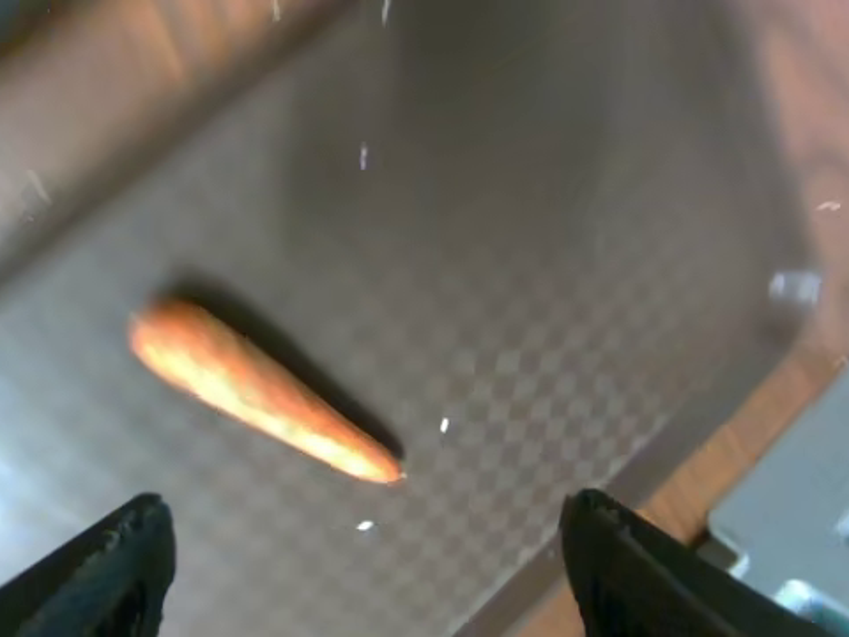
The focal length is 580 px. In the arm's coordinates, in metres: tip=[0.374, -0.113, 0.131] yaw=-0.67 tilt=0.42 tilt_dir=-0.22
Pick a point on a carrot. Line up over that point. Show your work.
Carrot: at (188, 345)
Spot straight below the gripper: (226, 318)
Error right in the image ≈ -0.015 m
Error up in the image ≈ -0.005 m
Image right, in the arm's axes = (cos(yaw), sin(yaw)) = (cos(-0.67), sin(-0.67)) = (0.784, -0.621)
Image up, in the arm's axes = (-sin(yaw), cos(yaw)) = (0.621, 0.784)
Move = error right × image right + error up × image up = -0.015 × (0.784, -0.621) + (-0.005) × (0.621, 0.784) = (-0.015, 0.005) m
New position = tip + move = (0.374, -0.113) + (-0.015, 0.005) = (0.359, -0.108) m
Length of the move = √((-0.015)² + 0.005²) = 0.016 m
Lined up before the move (within 0.02 m)? 0.016 < 0.02, so yes
